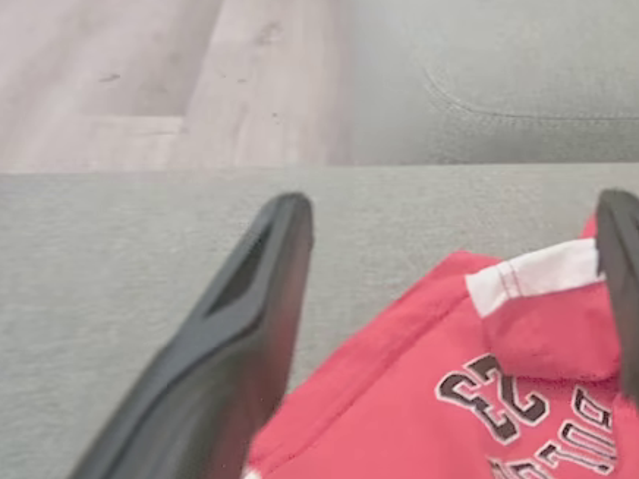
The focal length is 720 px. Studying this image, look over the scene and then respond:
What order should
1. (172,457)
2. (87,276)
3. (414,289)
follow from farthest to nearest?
1. (87,276)
2. (414,289)
3. (172,457)

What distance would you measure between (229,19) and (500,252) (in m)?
1.360

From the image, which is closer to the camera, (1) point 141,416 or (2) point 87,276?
(1) point 141,416

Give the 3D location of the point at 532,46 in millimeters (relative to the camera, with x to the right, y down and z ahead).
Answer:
(179, -164, 575)

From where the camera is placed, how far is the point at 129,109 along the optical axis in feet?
4.063

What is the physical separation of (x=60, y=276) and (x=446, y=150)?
0.317 metres

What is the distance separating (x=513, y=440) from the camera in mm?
225

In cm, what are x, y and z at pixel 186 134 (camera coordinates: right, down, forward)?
(-20.6, -17.0, 117.5)

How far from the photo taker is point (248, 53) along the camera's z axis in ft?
4.657

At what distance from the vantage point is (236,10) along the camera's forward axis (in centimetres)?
160.2

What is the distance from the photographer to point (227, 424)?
7.7cm

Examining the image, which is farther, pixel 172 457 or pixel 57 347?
pixel 57 347

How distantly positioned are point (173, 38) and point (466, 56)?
1014 mm

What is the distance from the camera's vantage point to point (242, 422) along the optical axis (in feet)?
0.266

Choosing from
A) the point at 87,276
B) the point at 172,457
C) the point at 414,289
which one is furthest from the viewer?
the point at 87,276

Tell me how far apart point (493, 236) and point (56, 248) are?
7.62 inches

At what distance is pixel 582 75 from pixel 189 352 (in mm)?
537

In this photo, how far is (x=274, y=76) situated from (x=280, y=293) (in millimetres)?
1284

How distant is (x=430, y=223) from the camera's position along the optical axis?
0.342 metres

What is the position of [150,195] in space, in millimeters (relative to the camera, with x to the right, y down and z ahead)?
(-83, -23, 377)

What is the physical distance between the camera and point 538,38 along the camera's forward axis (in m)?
0.585

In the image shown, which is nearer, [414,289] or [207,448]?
[207,448]

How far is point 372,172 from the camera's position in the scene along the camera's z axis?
39.7cm
